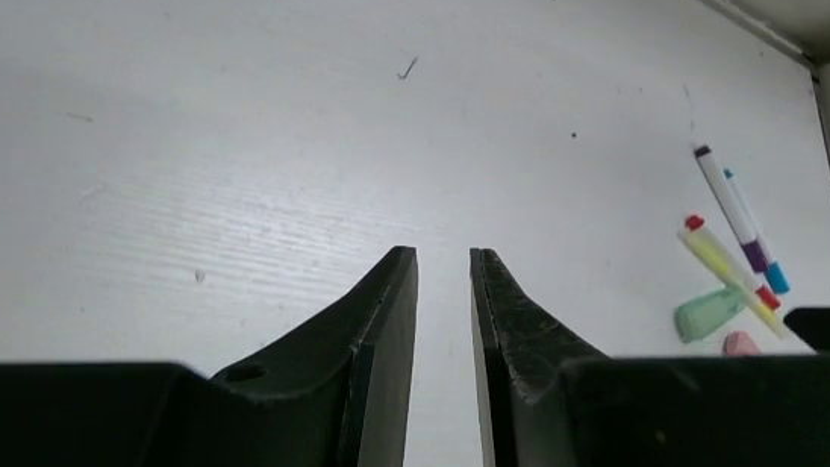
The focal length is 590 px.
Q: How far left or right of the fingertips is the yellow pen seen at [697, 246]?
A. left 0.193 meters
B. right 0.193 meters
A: B
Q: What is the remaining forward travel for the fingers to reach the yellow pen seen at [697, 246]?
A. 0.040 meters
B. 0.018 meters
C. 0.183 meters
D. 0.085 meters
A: C
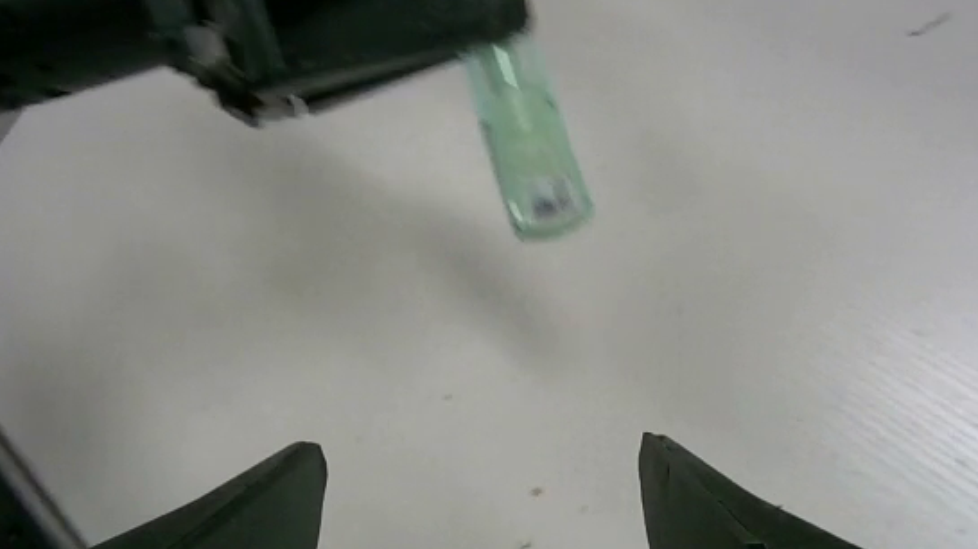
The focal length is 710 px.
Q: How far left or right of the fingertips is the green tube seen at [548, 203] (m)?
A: Right 0.019 meters.
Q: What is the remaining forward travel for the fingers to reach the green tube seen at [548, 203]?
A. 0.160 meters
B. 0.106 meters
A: B
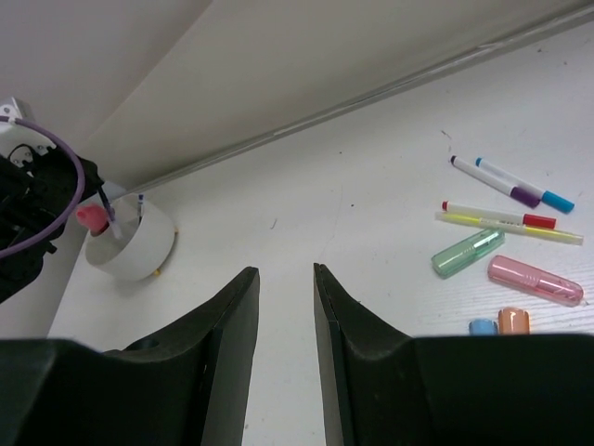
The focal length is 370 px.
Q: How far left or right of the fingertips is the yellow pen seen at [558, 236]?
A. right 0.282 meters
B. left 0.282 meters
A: A
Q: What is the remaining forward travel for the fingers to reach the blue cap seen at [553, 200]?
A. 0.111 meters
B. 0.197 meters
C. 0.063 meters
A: B
